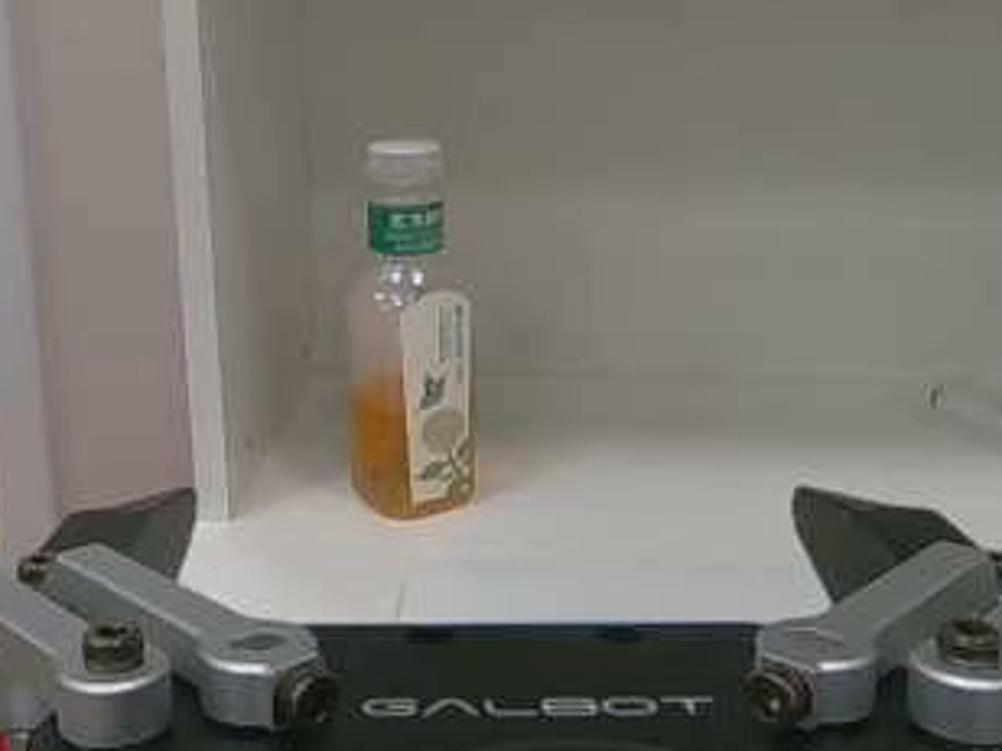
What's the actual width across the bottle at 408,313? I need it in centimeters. 6.6cm
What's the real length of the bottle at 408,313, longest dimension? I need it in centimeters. 20.6cm
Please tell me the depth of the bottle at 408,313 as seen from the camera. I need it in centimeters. 67.2cm
